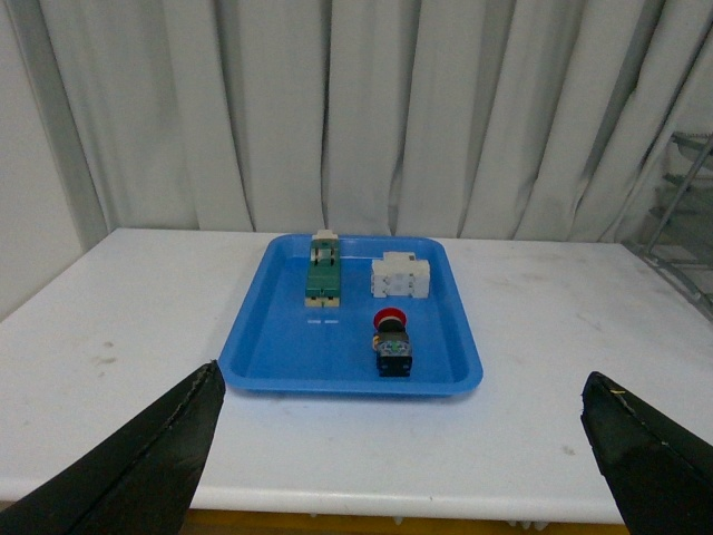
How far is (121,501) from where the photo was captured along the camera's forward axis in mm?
65

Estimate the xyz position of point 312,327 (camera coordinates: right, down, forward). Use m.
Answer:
(-0.053, 0.064, 0.540)

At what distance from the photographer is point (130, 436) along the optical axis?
2.90 inches

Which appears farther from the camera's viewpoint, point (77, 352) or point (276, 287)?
point (276, 287)

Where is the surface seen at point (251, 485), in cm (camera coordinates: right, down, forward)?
(-8.6, 17.2, 36.0)

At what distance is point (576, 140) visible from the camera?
631 mm

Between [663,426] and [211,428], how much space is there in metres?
0.088

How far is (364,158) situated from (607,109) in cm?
35.3

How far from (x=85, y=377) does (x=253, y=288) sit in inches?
7.98

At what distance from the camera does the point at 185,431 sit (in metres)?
0.082

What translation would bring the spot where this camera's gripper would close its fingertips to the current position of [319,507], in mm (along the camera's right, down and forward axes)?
(-39, 166, 253)

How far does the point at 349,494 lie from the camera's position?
35.6 centimetres

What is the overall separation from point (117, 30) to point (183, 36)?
0.293 ft

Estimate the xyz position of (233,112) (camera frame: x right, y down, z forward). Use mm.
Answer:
(-180, -237, 648)

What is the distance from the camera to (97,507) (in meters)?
0.061

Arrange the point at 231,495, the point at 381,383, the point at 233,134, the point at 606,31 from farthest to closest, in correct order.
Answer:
the point at 233,134 > the point at 606,31 > the point at 381,383 > the point at 231,495

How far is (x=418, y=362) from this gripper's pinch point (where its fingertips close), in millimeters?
398

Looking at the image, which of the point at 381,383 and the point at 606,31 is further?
the point at 606,31

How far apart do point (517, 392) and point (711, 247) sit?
1.331 feet

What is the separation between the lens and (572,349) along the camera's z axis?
51.9cm

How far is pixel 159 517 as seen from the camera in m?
0.076

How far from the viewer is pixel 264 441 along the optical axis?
39.8cm

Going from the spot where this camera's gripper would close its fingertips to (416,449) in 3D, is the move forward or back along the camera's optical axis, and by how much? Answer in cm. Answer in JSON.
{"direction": "forward", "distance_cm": 29.3}

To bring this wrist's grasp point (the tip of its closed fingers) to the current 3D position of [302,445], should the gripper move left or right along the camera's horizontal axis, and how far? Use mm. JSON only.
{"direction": "left", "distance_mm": 57}

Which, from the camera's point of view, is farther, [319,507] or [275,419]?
[275,419]

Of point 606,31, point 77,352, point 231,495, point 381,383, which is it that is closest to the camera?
point 231,495

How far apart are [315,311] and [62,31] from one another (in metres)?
0.508
